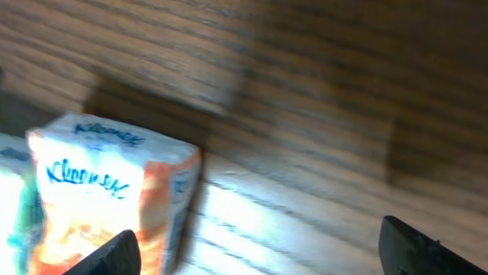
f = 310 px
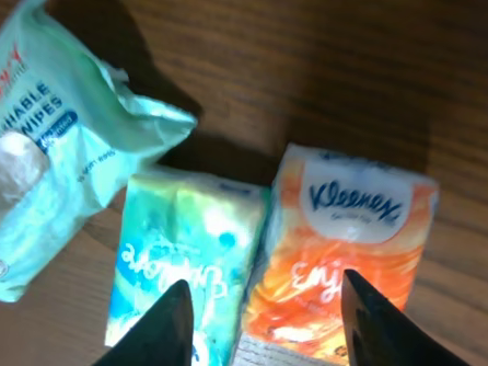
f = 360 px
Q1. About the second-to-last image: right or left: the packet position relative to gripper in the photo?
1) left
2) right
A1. 1

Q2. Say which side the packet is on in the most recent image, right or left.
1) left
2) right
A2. 1

